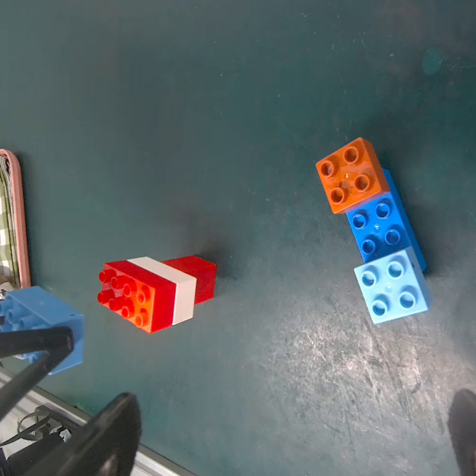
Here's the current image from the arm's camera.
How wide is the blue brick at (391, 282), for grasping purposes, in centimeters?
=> 3.3 cm.
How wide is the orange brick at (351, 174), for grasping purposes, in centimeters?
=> 3.4 cm.
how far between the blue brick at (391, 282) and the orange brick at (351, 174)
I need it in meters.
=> 0.062 m.
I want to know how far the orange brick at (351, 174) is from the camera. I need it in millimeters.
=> 186 mm.
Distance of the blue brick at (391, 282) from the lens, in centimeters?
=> 17.7 cm.
